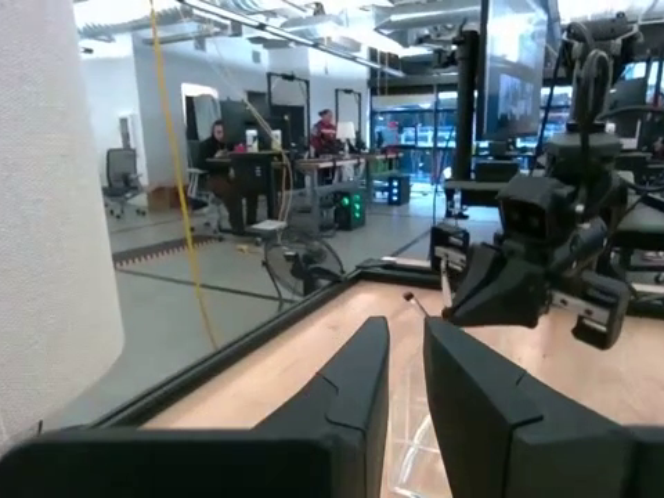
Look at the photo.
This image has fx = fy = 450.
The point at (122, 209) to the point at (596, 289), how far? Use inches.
227.0 inches.

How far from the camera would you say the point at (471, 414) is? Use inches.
2.8 inches.

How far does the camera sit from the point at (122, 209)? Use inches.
213.2 inches.

